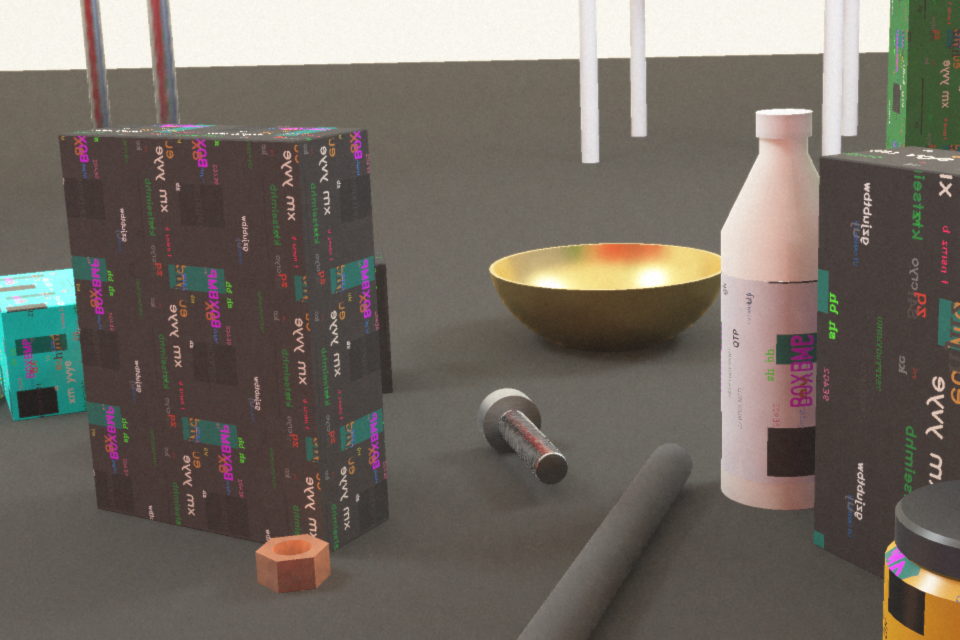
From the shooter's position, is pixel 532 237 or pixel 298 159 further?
pixel 532 237

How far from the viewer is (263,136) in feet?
2.415

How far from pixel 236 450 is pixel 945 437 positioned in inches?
14.30

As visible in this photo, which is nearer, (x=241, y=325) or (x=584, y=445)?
(x=241, y=325)

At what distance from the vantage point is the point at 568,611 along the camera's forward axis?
626 millimetres

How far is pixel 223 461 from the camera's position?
0.782m

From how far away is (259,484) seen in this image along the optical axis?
0.771 m

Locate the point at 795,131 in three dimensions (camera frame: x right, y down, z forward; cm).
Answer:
(16.9, -10.1, 77.1)

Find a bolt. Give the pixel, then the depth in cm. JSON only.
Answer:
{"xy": [518, 431], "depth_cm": 87.0}

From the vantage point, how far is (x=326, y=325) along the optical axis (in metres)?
0.742

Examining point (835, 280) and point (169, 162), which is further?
point (169, 162)

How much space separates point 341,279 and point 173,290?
95mm

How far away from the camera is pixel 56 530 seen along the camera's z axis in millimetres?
812

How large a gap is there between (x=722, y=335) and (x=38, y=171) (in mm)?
1935

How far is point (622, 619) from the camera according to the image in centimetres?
67.2

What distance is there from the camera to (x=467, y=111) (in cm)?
333.2

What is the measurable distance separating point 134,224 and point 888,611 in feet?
1.473

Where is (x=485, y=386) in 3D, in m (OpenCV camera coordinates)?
(0.004, 0.049, 1.066)
